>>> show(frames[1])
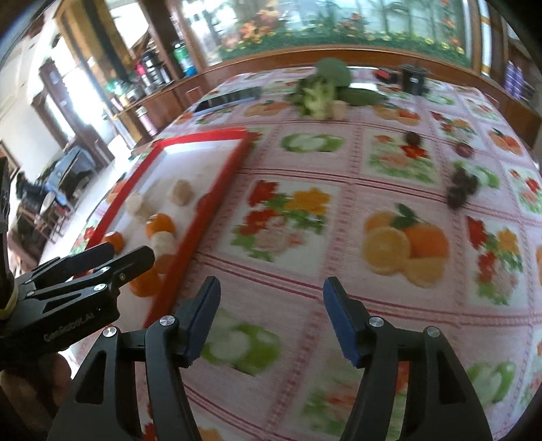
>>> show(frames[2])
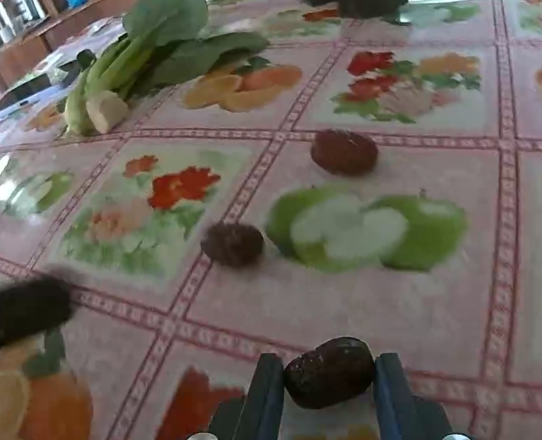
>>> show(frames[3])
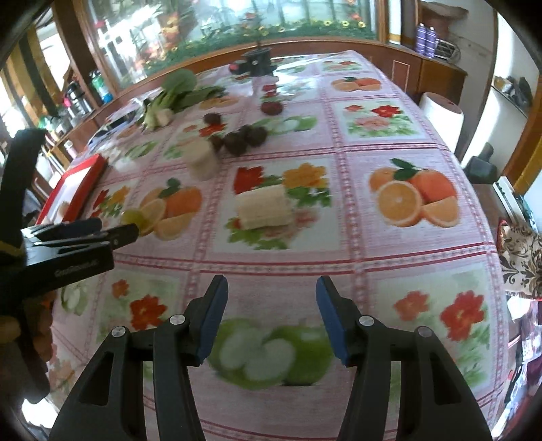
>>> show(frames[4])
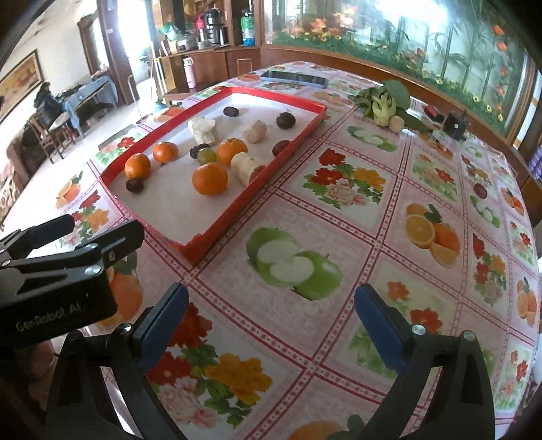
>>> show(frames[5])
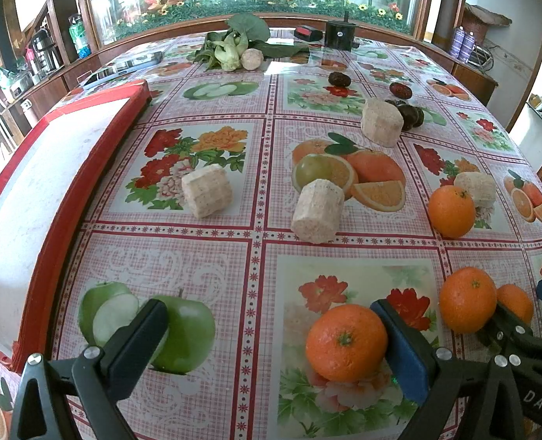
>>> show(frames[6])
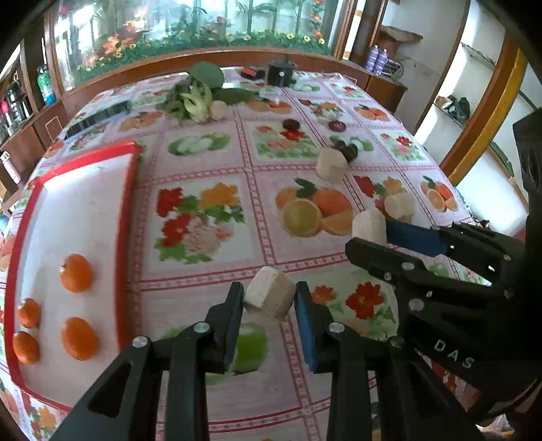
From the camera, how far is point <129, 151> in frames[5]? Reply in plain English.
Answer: Its depth is about 0.183 m.
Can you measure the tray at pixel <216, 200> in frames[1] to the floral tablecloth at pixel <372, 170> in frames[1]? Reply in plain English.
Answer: Somewhere around 0.176 m.
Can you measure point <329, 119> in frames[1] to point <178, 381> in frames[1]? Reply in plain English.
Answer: My estimate is 0.336 m.
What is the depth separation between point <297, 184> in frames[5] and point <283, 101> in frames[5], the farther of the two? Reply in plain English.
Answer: Close to 0.065 m.
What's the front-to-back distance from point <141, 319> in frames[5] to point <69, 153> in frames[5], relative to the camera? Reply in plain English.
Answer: I'd say 0.104 m.
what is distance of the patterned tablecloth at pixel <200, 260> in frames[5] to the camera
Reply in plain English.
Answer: 0.125 m or so.
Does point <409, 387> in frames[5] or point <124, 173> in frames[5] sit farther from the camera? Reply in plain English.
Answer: Point <124, 173> in frames[5] sits farther back.
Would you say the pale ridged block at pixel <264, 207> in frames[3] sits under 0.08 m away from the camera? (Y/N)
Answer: N
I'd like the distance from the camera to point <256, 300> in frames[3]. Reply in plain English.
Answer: I'd say 0.136 m.
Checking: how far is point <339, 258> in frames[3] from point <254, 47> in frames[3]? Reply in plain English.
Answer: Close to 1.233 m.
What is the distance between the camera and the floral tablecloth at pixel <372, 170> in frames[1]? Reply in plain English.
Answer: Maybe 0.207 m.
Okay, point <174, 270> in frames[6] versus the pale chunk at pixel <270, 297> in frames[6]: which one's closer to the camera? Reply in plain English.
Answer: Should be the pale chunk at pixel <270, 297> in frames[6].
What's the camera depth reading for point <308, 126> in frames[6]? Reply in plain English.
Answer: Point <308, 126> in frames[6] sits about 0.311 m away.
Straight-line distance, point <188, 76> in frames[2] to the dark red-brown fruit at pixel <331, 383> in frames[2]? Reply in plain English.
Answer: 0.284 m or so.
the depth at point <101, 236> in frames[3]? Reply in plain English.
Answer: 0.122 m or so.
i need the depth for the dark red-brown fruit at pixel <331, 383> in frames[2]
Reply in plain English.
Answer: Its depth is about 0.107 m.
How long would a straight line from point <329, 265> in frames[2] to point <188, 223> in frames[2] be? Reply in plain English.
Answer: Roughly 0.077 m.
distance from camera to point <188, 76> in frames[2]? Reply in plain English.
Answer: I'd say 0.323 m.
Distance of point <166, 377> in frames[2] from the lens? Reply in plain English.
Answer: 0.146 m, roughly.
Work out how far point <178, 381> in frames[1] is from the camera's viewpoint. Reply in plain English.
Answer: That's 0.045 m.
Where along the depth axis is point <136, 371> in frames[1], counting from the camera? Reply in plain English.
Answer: It's about 0.140 m away.
